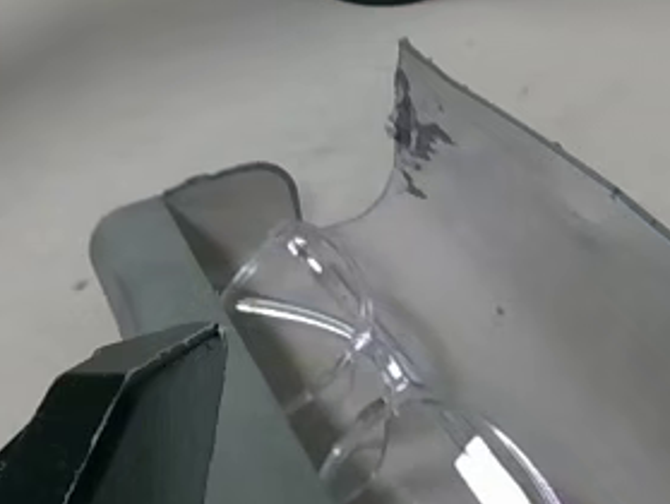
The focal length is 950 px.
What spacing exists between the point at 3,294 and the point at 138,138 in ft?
0.260

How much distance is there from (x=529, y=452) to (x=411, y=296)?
0.055 m

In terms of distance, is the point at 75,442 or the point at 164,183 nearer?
the point at 75,442

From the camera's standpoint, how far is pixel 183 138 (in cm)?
31.5

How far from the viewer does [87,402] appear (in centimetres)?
7.6

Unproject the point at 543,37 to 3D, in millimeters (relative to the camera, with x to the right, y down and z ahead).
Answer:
(80, -82, 357)

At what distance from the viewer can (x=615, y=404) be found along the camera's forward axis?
201mm

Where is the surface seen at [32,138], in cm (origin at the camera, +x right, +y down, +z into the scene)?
(-10.2, -3.9, 32.5)

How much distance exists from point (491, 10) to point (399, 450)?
0.236 m

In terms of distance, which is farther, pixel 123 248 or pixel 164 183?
pixel 164 183

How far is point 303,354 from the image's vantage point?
0.710ft

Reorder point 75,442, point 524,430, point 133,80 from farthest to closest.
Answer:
point 133,80 > point 524,430 > point 75,442

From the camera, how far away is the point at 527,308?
0.738 ft

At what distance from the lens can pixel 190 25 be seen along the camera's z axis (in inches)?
15.19

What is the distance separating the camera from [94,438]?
72mm

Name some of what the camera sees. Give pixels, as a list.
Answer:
- glasses (426, 483)

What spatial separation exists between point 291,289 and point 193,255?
26mm

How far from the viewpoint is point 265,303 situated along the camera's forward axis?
227 millimetres
